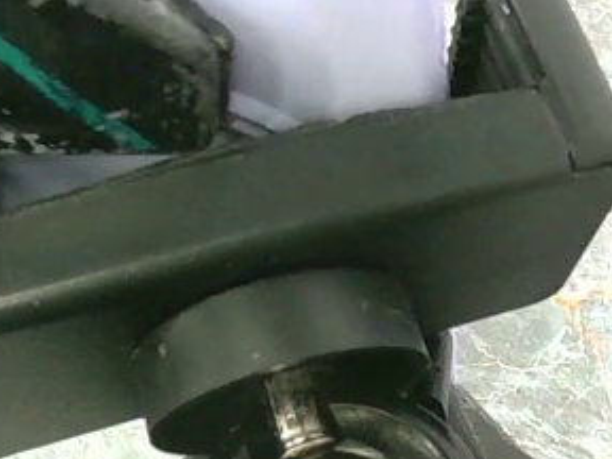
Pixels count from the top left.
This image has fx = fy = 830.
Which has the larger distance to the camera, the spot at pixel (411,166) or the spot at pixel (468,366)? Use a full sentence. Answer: Between the spot at pixel (411,166) and the spot at pixel (468,366), the one lying at greater depth is the spot at pixel (468,366).
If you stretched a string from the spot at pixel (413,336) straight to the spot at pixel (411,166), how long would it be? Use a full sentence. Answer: The 3D distance between the spot at pixel (413,336) and the spot at pixel (411,166) comes to 1.5cm.
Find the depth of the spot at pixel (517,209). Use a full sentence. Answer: The estimated depth of the spot at pixel (517,209) from the camera is 7.2cm.
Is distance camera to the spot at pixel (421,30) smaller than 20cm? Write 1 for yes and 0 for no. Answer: 1
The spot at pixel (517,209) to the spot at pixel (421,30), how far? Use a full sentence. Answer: The Euclidean distance from the spot at pixel (517,209) to the spot at pixel (421,30) measures 1.8cm.
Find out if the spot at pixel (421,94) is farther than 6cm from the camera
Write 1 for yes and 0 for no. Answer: 1
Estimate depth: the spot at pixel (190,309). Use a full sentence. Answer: Relative to the camera, the spot at pixel (190,309) sits at a depth of 7.1cm.
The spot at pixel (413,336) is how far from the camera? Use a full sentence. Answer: Relative to the camera, the spot at pixel (413,336) sits at a depth of 7.4cm.
